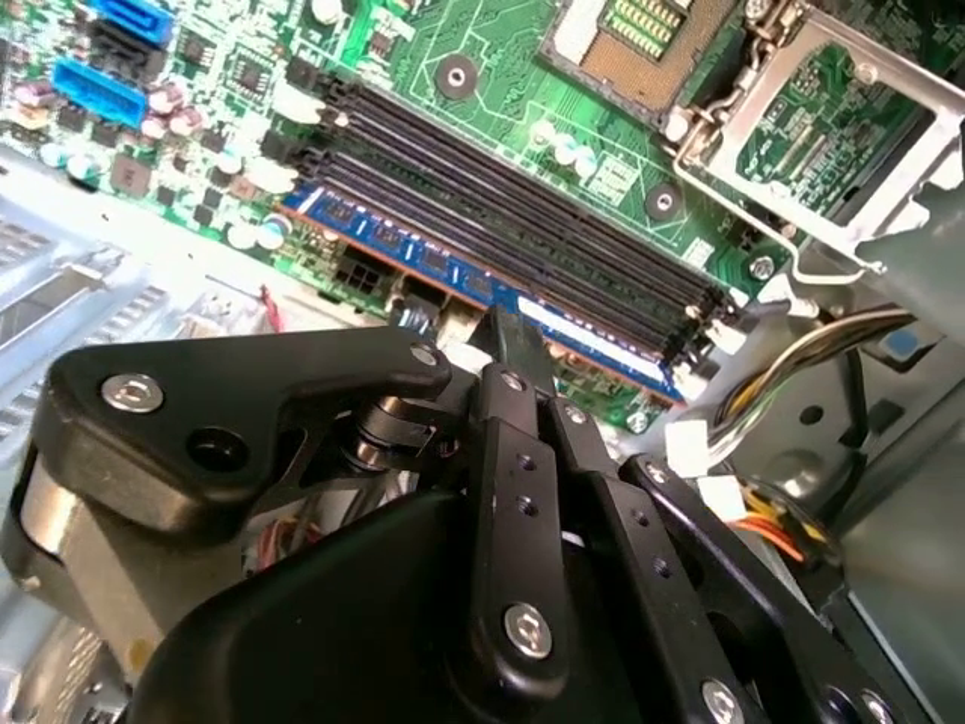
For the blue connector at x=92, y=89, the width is 1 centimeter.
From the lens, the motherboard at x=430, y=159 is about 18 centimeters away.
